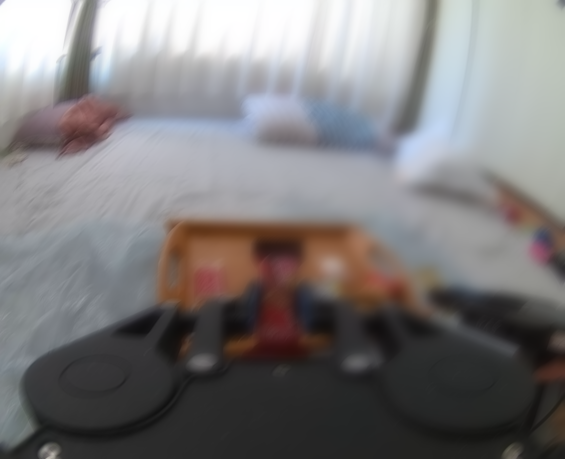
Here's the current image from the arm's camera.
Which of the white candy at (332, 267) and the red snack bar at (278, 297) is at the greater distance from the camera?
the white candy

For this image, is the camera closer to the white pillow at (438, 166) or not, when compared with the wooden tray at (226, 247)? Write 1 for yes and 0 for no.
0

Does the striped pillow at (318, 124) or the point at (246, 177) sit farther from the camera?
the striped pillow at (318, 124)

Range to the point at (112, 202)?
about 0.482 m

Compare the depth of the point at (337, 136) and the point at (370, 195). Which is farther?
the point at (337, 136)

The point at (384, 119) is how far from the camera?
about 1.771 m

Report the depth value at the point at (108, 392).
about 0.041 m

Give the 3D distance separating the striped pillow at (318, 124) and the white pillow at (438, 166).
about 0.621 m

